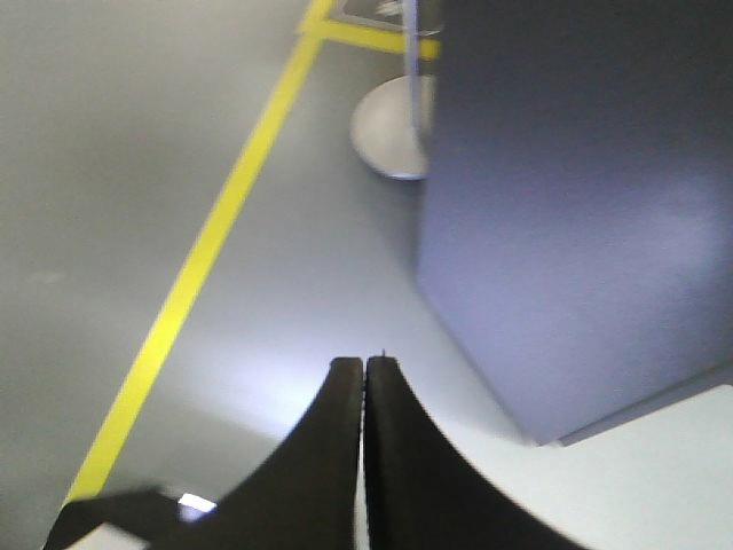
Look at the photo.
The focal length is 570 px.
How far back from the lens is the fridge at (574, 171)?
A: 30.3 centimeters
B: 47.4 centimeters
B
From this vantage point, how far off is the spot at (439, 262)?
A: 57.2 centimeters
B: 91.5 centimeters
C: 234.0 centimeters
D: 146.3 centimeters
B
How far is the fridge at (574, 171) located from the spot at (419, 416)?
A: 77.3 centimeters
B: 139.2 centimeters
C: 42.9 centimeters
D: 23.8 centimeters
C
Kindly provide the distance between the spot at (441, 335) and the spot at (504, 485).
A: 46.3 centimeters
B: 28.5 centimeters
B
Checking: how far is the spot at (401, 135) from my camera right now?
A: 126.4 centimeters
B: 74.7 centimeters
A
Out of the spot at (133, 22) and the spot at (441, 335), which is closer in?
A: the spot at (441, 335)
B: the spot at (133, 22)
A
